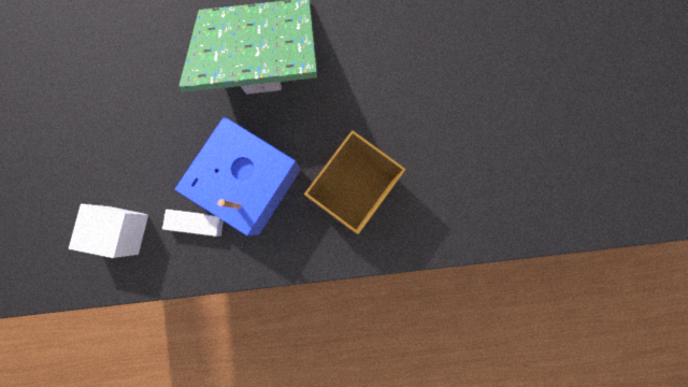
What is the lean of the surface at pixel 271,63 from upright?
59 degrees
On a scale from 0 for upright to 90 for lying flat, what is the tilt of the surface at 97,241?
90 degrees
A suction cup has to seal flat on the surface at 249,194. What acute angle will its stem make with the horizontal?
90 degrees
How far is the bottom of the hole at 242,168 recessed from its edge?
0.01 m
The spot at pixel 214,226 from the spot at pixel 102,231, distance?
0.13 m
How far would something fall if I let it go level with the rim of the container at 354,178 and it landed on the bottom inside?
0.08 m
